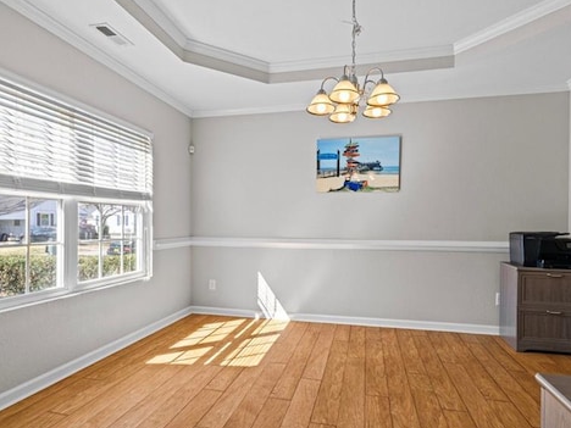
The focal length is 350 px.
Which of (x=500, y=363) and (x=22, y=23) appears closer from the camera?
(x=22, y=23)

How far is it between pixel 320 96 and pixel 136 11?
148 centimetres

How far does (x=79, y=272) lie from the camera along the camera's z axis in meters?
2.93

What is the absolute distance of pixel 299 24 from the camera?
2.91 meters

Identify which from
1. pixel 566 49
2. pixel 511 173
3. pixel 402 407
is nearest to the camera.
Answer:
pixel 402 407

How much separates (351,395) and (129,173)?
2842 millimetres

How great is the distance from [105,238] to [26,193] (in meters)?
0.91

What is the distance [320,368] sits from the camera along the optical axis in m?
2.87

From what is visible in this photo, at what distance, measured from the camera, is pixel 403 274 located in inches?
155

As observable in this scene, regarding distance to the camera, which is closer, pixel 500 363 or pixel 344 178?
pixel 500 363

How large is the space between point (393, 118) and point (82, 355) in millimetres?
3881

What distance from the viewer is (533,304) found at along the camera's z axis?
3.19 m

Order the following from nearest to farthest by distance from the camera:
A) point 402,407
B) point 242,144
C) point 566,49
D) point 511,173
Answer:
point 402,407, point 566,49, point 511,173, point 242,144

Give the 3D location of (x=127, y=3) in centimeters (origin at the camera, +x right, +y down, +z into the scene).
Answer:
(-109, -145, 247)

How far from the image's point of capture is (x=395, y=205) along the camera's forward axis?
4.00 metres

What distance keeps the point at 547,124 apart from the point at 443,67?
1.42 meters

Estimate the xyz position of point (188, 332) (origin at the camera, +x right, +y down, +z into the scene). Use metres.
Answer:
(-1.06, 1.31, 3.78)

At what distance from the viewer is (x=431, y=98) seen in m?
3.91

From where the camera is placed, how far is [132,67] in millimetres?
3355

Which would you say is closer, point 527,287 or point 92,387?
point 92,387

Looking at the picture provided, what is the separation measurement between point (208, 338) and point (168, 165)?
2045 millimetres

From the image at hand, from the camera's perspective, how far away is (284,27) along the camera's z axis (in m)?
2.95

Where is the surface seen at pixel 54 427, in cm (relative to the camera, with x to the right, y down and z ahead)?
(-137, 127, 204)
